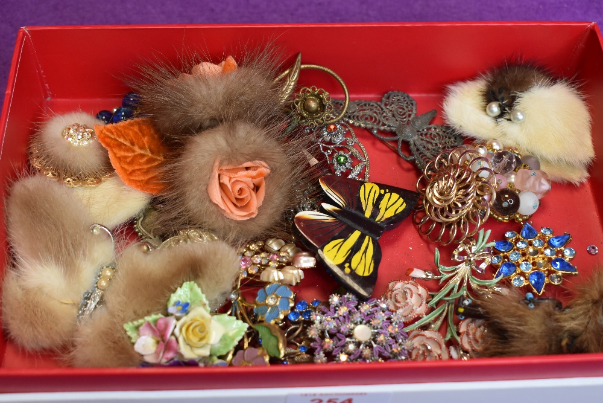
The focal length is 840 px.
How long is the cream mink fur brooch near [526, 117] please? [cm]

8 cm end to end.

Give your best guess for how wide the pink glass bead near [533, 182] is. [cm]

Roughly 1 cm.

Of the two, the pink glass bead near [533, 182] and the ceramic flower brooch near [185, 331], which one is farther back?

The pink glass bead.

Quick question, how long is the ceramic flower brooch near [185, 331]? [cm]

About 5 cm, I think.

